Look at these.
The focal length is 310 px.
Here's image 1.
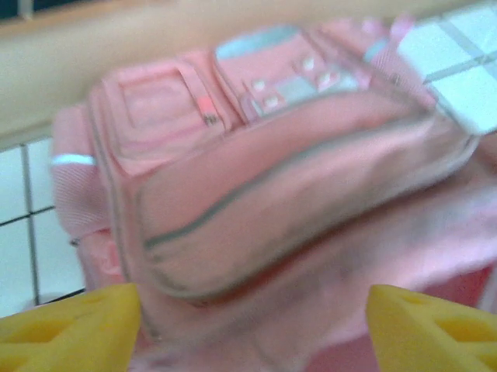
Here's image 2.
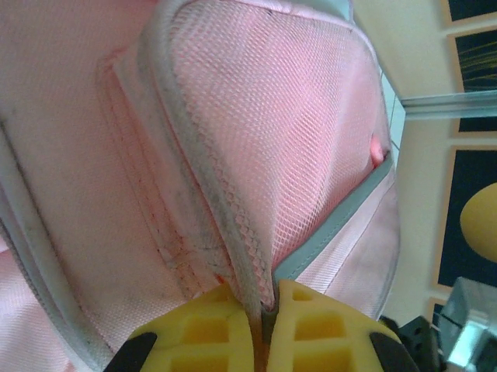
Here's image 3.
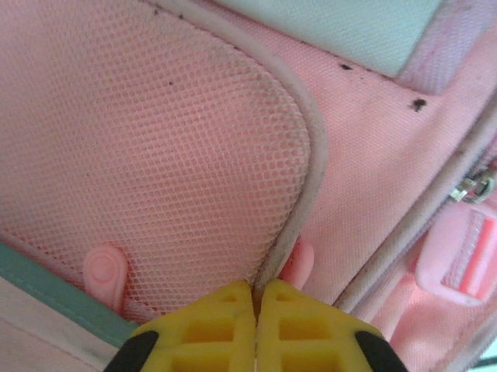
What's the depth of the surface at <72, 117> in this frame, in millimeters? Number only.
95

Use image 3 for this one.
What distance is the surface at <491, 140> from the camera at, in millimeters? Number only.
90

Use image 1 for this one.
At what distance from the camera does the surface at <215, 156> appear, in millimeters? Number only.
278

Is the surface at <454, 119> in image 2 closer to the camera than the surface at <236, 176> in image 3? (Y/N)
N.

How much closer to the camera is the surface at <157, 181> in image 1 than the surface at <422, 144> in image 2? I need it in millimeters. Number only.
477

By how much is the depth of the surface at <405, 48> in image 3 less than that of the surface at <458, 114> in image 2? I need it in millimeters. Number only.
616

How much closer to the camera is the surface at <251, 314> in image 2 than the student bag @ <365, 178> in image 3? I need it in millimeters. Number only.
25

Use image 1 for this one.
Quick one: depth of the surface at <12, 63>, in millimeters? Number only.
325

